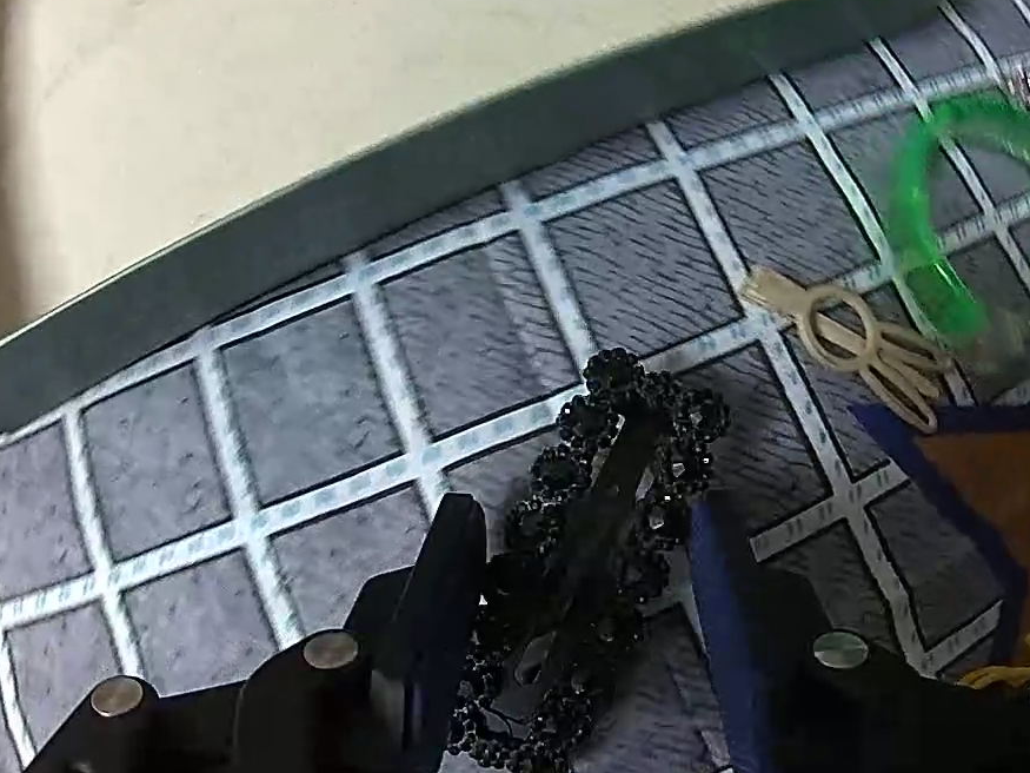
**Question:** How far from the tray seen at (124, 156) is the black hair clip seen at (576, 570)? Tell me briefly.
**Answer:** Around 6.0 in, point to point.

**Question:** What's the minimum gripper opening that fits around the black hair clip seen at (576, 570)? Tell me briefly.
**Answer:** Around 1.1 in across.

**Question:** Depth estimate for the tray, please. Answer in a sentence.
**Answer:** The depth is 6.2 in.

**Question:** What's the range from the camera to the black hair clip seen at (576, 570)? Tell me briefly.
**Answer:** Estimated at 4.4 in.

